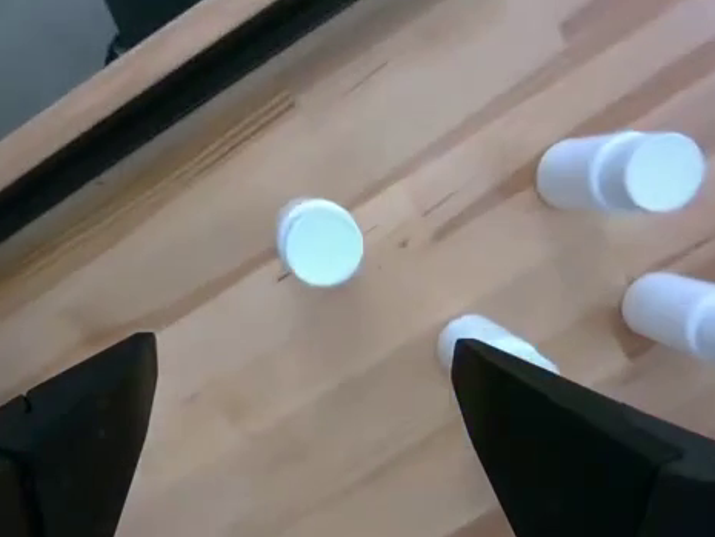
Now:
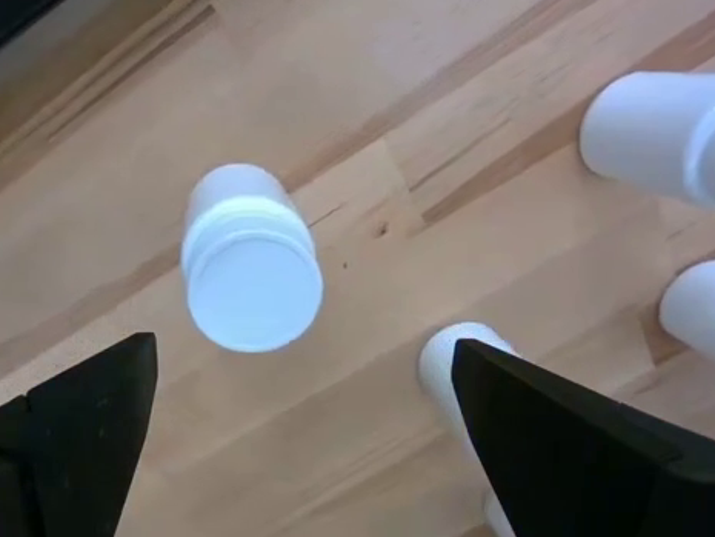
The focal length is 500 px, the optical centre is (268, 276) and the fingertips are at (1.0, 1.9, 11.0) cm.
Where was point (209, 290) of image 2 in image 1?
[299, 242]
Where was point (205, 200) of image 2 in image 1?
[289, 208]
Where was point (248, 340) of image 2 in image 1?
[320, 275]
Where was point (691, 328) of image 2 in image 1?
[653, 326]
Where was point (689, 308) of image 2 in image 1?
[647, 309]
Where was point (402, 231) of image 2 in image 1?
[418, 245]
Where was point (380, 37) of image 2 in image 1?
[398, 120]
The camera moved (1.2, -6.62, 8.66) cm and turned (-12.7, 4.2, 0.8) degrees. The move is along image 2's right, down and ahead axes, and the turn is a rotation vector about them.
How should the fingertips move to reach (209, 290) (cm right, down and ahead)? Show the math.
In image 1: (299, 242)
Lens distortion: small
With the camera's turn undone = (299, 242) rotated by (12.7, -4.2, -0.8) degrees = (261, 127)
Disparity in y = 127 - 290 = -163 px
Pixels from centre = 127 - 276 = -149 px
Depth = (focal length · move down - pixels from centre · move ahead) / disparity = (500 · (-6.62) - (-149) · 8.66) / (-163) = (-3310 - (-1290.34)) / (-163) = -2019.66 / (-163) = 12.4 cm
Right of the camera = (x - centre x) · depth / focal length = (209 - 268) · 12.4 / 500 = -1.5 cm
Down from the camera = (y - centre y) · depth / focal length = (290 - 276) · 12.4 / 500 = 0.3 cm
Offset = (right, down, depth) - fingertips = (-1.5, 0.3, 12.4) - (1.0, 1.9, 11.0) = (-2.5, -1.6, 1.4) cm
Between the fingers? no
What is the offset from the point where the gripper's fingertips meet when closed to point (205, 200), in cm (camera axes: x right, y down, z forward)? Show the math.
In image 1: (289, 208)
Lens distortion: small
With the camera's turn undone = (289, 208) rotated by (12.7, -4.2, -0.8) degrees = (251, 90)
Disparity in y = 90 - 200 = -110 px
Pixels from centre = 90 - 276 = -186 px
Depth = (focal length · move down - pixels from centre · move ahead) / disparity = (500 · (-6.62) - (-186) · 8.66) / (-110) = (-3310 - (-1610.76)) / (-110) = -1699.24 / (-110) = 15.4 cm
Right of the camera = (x - centre x) · depth / focal length = (205 - 268) · 15.4 / 500 = -1.9 cm
Down from the camera = (y - centre y) · depth / focal length = (200 - 276) · 15.4 / 500 = -2.3 cm
Offset = (right, down, depth) - fingertips = (-1.9, -2.3, 15.4) - (1.0, 1.9, 11.0) = (-2.9, -4.2, 4.4) cm
Between the fingers? no
